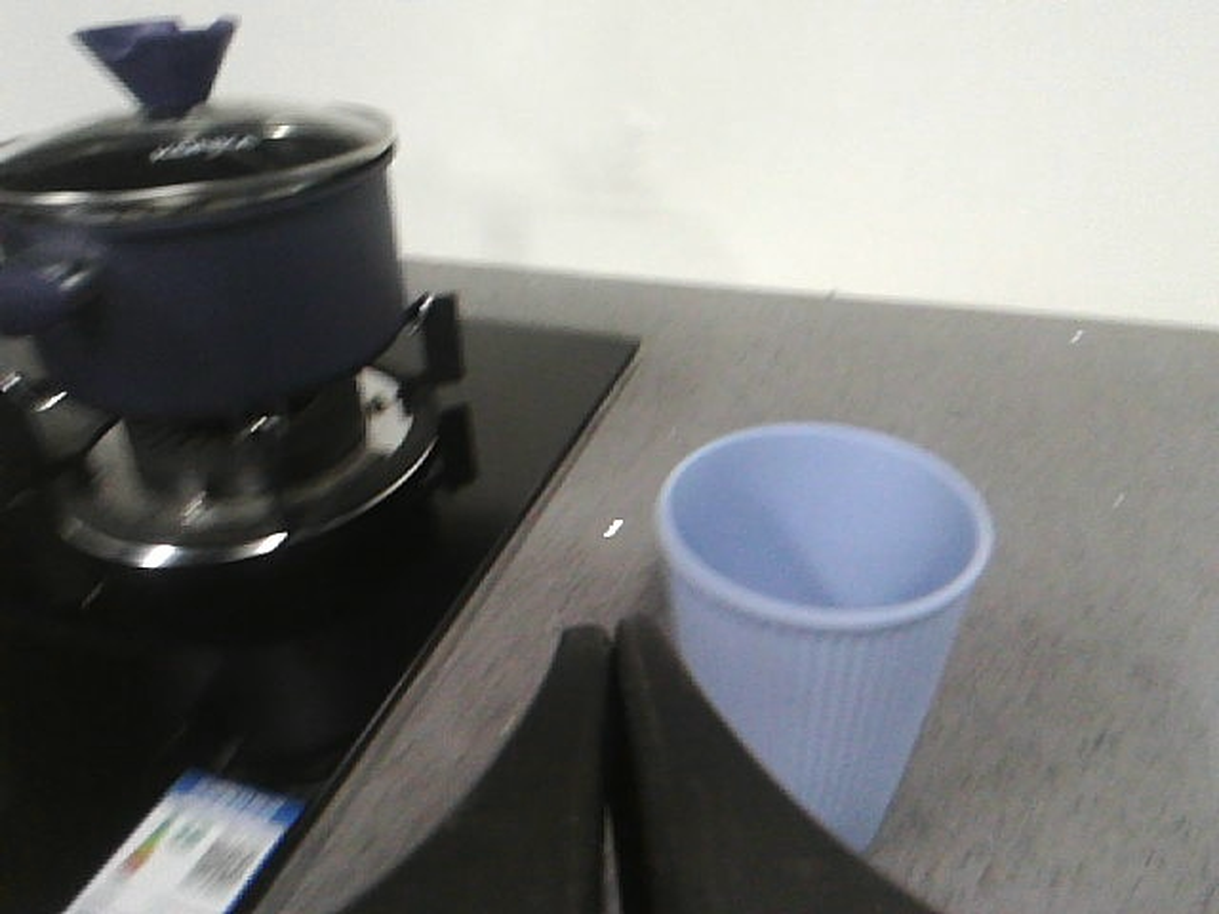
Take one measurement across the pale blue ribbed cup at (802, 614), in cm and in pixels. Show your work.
Actual span ≈ 7.1 cm
Endpoints: (664, 559), (941, 669)
Apparent span = √((941 − 664)² + (669 − 559)²) = 298 px
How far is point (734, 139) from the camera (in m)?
0.59
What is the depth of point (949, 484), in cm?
24.9
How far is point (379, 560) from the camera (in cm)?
39.5
